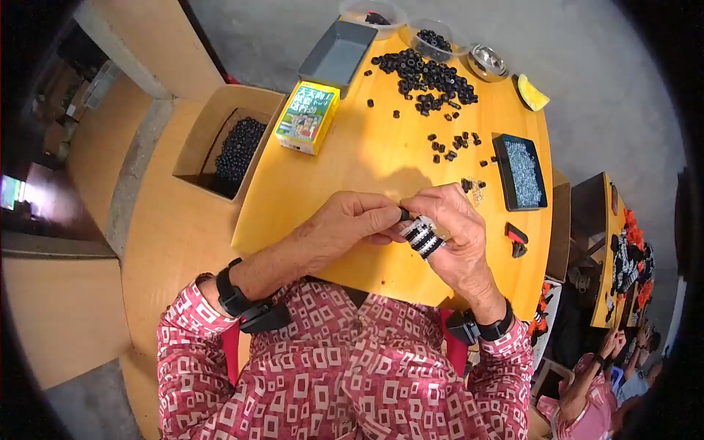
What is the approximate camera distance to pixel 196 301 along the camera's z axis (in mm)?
208

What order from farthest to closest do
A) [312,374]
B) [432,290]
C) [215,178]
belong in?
[215,178]
[432,290]
[312,374]

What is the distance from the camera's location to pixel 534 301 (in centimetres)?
32.2

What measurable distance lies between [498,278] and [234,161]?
899 mm

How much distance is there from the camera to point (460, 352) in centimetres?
31.1

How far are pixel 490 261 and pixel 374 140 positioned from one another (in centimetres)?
28.3

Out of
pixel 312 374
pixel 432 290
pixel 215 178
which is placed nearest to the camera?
pixel 312 374

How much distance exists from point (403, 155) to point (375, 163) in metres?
0.050

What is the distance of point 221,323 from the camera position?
22.2 centimetres

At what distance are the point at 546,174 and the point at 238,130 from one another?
1.020 meters

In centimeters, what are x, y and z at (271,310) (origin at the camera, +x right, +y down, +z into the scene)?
(-9.1, 10.4, 24.4)

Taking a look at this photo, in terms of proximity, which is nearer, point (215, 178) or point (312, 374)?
point (312, 374)

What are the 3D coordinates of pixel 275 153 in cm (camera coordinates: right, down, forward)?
(-11.1, -10.6, 32.1)

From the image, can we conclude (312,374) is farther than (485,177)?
No

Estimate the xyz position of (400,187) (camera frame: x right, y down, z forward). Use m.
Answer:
(0.079, -0.054, 0.331)

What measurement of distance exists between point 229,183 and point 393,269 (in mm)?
738

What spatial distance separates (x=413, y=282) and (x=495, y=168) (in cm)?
26.3

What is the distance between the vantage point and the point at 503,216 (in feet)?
1.115

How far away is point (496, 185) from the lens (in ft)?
1.136

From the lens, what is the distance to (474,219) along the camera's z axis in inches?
7.55

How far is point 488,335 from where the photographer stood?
23.7 centimetres

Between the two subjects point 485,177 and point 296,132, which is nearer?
point 296,132

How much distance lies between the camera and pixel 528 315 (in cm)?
31.7
